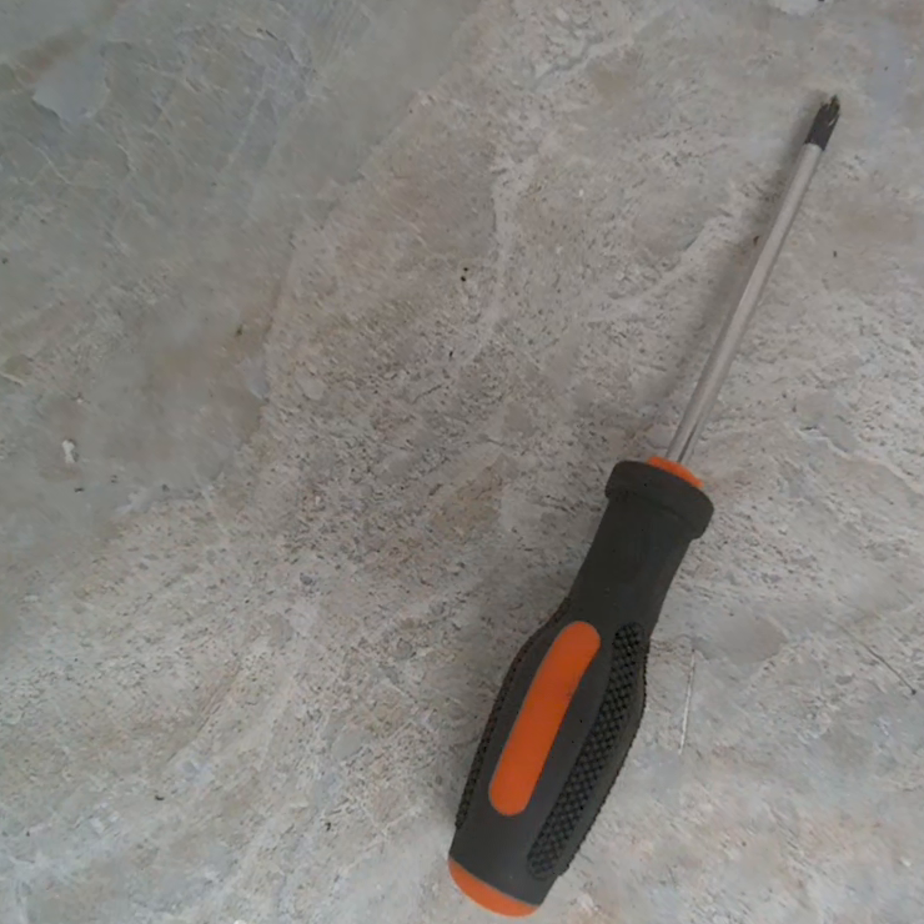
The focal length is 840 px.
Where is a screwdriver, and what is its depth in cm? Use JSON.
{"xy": [567, 712], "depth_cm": 17.1}
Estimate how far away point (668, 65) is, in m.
0.208
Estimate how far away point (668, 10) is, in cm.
20.9
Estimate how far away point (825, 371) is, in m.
0.210
